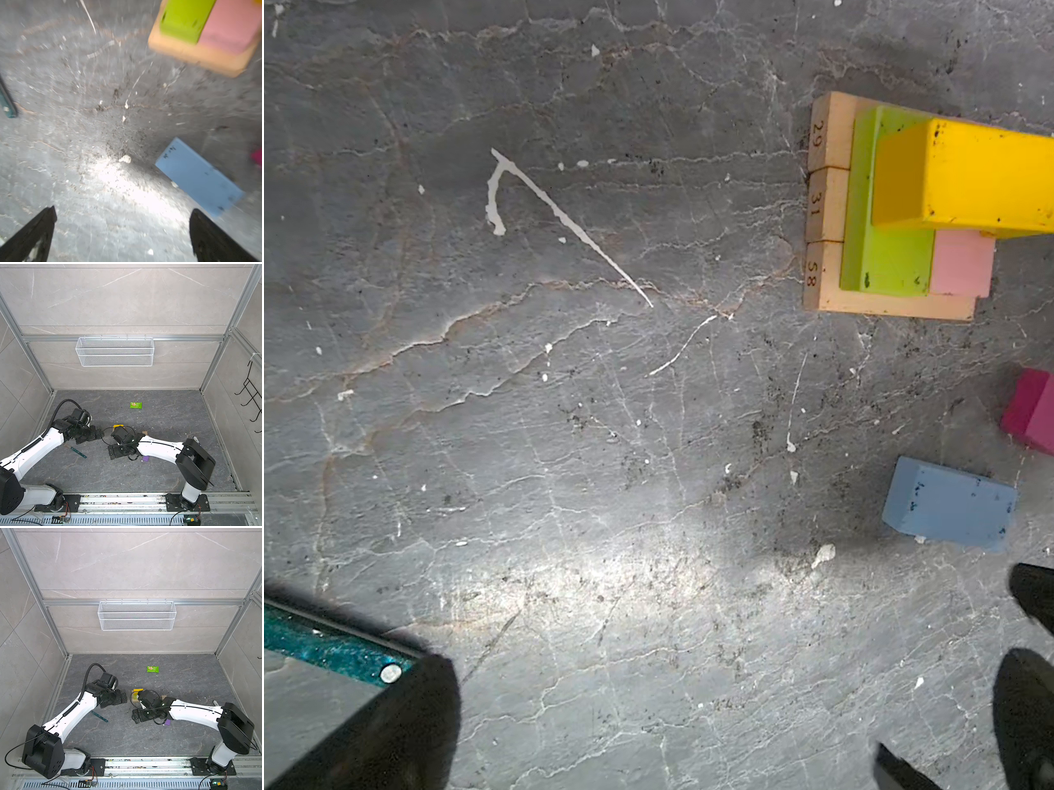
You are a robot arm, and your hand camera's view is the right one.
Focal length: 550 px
(1) Which way should you move, and how far in each direction, so you point directly at the lime bar seen at (886, 250)? Roughly is fine.
Solution: 59 millimetres to the right and 36 millimetres up
(2) In the wrist camera image, what side-to-side and up-down translation aligns the tool tip with the pink block seen at (962, 265)? Roughly is fine.
Solution: 92 millimetres to the right and 28 millimetres up
(3) remaining TCP advance to the yellow block seen at (978, 174)? Roughly is fine.
Solution: 118 millimetres
(4) Estimate how far the magenta cube seen at (1042, 411) sits to the left or right of the gripper tips. Roughly is fine.
Solution: 148 millimetres to the right
(5) How far is the light blue block seen at (951, 502) laterally from where the fingertips are? Roughly is fine.
Solution: 101 millimetres to the right
